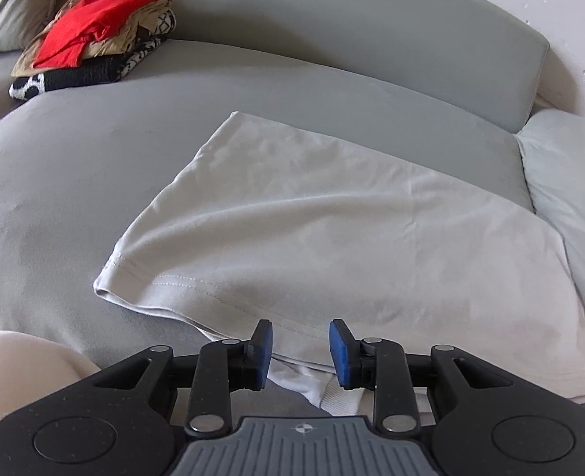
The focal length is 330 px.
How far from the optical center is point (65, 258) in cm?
20.4

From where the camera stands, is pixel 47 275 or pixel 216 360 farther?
pixel 47 275

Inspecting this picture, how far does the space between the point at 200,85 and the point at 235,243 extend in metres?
0.31

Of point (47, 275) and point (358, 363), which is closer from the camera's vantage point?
point (358, 363)

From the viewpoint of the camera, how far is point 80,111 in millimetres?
347

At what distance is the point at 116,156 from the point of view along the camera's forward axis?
0.29 metres

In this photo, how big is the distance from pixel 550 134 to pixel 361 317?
1.914 feet

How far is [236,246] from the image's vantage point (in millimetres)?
232

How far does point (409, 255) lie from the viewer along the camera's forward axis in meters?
0.27

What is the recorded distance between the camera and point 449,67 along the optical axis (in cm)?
52.1

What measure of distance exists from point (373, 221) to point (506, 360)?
0.17 metres

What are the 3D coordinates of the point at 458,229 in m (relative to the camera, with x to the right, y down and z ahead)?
(0.173, -0.010, 0.314)

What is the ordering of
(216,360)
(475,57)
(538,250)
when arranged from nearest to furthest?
1. (216,360)
2. (538,250)
3. (475,57)

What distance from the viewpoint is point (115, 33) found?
0.37m

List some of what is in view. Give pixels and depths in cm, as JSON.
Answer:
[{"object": "pale beige garment", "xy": [344, 230], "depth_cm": 27.4}, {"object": "grey sofa", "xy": [78, 185], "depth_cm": 25.6}, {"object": "long back bolster", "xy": [344, 27], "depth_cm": 52.9}]

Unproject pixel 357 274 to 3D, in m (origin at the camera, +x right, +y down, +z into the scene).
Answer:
(0.049, 0.027, 0.242)

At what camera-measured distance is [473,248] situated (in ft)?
0.98

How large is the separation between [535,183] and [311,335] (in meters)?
0.49
